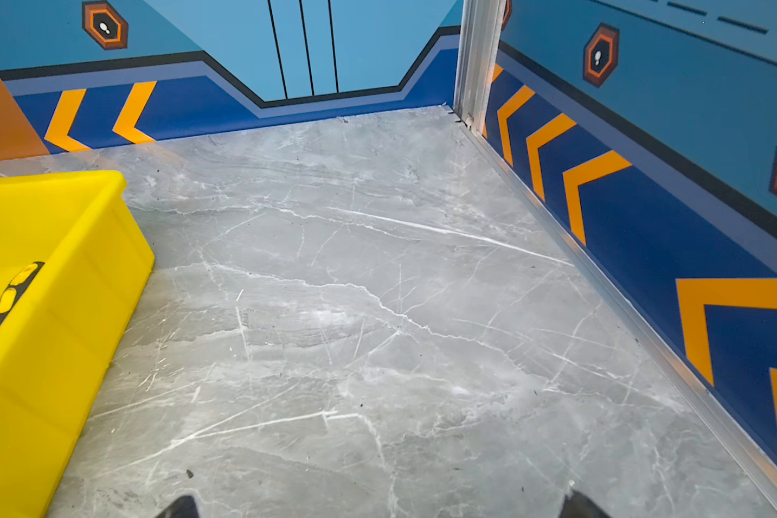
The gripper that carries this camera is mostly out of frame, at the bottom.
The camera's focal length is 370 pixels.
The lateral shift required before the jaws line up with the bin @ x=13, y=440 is 17.5 cm left.
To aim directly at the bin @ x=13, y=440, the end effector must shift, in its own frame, down.
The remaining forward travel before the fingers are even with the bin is 7.0 cm.
